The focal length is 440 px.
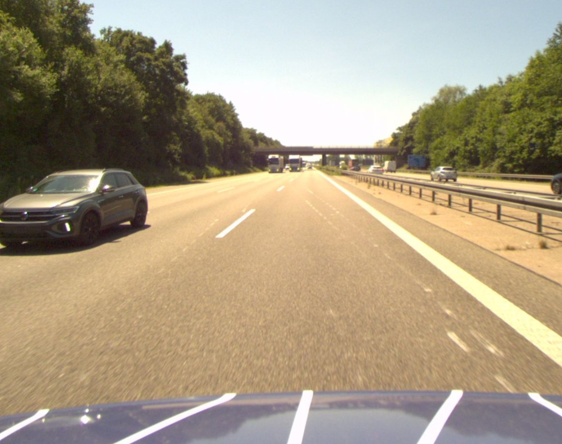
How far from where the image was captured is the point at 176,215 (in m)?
15.6

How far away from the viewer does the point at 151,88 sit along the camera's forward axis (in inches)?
1959

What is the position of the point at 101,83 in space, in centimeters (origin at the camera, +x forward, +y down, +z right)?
(3530, -1126, -1429)

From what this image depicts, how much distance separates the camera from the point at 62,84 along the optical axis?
3162 cm

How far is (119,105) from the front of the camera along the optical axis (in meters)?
37.3

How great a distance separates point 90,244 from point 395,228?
6901mm

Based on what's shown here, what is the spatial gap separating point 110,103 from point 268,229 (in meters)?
30.3

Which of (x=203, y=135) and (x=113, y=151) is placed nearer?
(x=113, y=151)

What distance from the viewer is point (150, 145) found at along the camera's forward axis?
46.2 meters

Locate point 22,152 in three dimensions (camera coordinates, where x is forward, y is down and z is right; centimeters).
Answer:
(2832, -449, -1599)

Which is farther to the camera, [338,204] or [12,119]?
[12,119]

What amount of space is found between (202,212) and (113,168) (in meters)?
24.3

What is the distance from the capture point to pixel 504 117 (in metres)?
61.7

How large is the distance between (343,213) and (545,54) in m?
57.2

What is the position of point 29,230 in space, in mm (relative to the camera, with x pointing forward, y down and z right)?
(8745, 110, -4708)

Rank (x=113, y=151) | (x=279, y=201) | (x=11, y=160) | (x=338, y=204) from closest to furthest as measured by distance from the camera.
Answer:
(x=338, y=204) → (x=279, y=201) → (x=11, y=160) → (x=113, y=151)

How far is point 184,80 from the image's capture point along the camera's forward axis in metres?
48.8

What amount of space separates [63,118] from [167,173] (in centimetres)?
1714

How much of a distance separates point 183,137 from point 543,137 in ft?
149

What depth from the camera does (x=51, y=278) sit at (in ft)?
23.8

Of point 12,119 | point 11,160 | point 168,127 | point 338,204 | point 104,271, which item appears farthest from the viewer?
point 168,127

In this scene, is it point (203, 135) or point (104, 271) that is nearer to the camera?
point (104, 271)

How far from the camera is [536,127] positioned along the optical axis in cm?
4921
